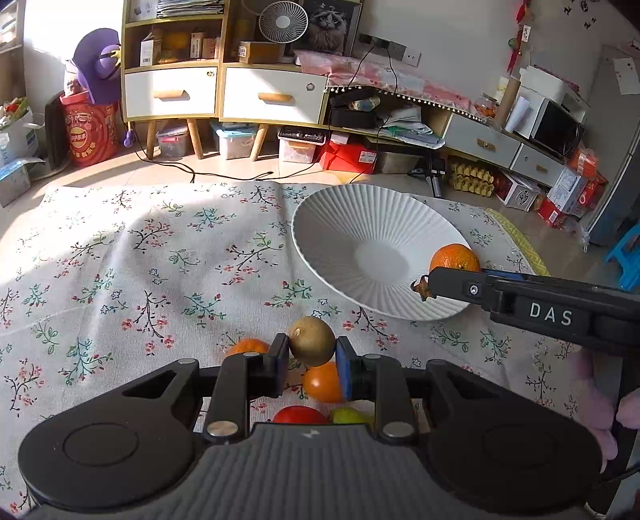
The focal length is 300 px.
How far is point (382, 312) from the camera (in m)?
0.231
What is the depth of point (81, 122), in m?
0.824
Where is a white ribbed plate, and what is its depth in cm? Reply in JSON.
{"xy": [367, 241], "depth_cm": 35.0}
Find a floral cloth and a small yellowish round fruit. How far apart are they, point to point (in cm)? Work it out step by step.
Floral cloth: pixel (119, 282), depth ≈ 24.7 cm
Small yellowish round fruit: pixel (312, 340), depth ≈ 14.3 cm
Offset across the image ≈ 18.9 cm
Depth offset = 24.7 - 14.3 = 10.4 cm
Distance = √(offset across the image² + depth offset²) = √(18.9² + 10.4²) = 21.6 cm
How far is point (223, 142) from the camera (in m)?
1.073
